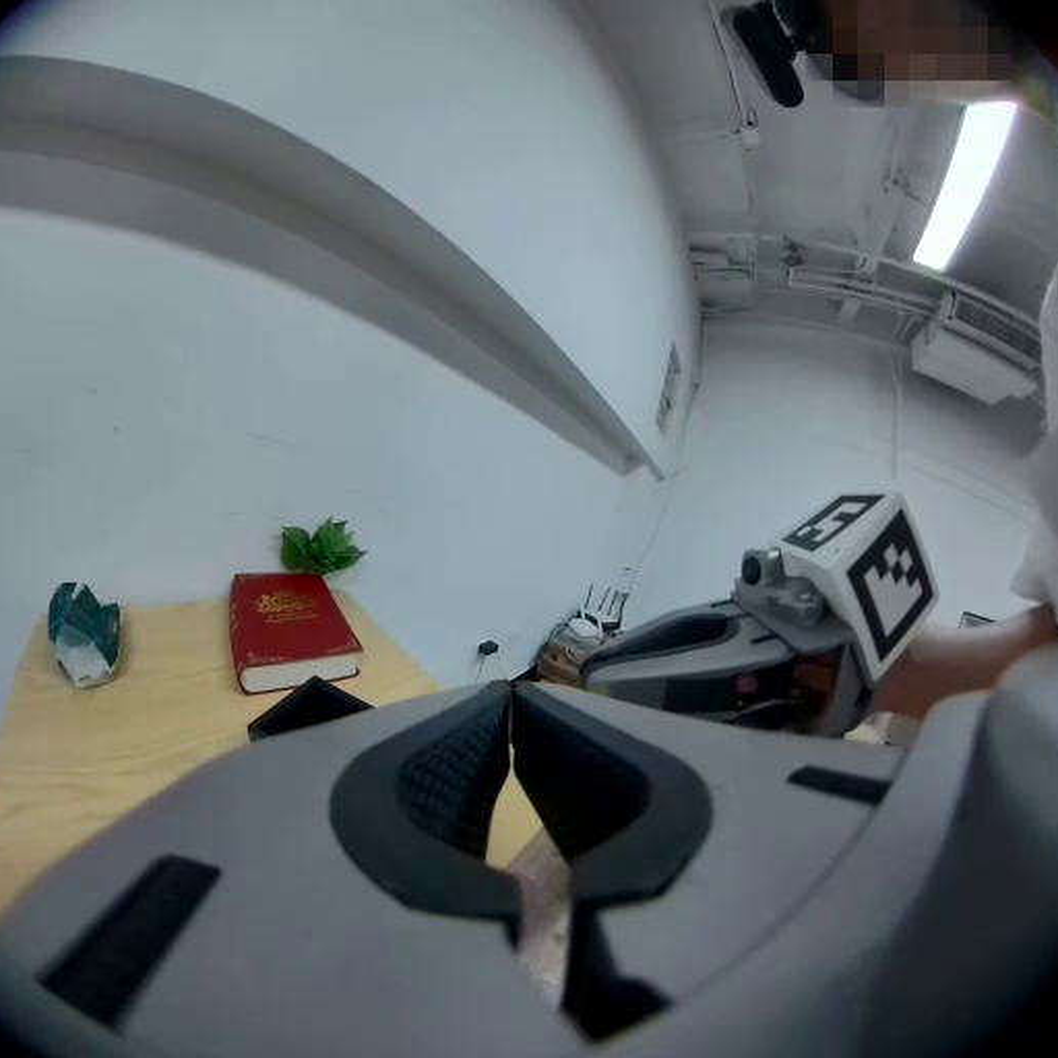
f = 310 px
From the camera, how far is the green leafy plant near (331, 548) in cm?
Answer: 61.3 centimetres.
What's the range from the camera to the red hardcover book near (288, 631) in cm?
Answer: 40.8 centimetres.
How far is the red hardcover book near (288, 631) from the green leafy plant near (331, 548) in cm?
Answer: 23.8 centimetres.
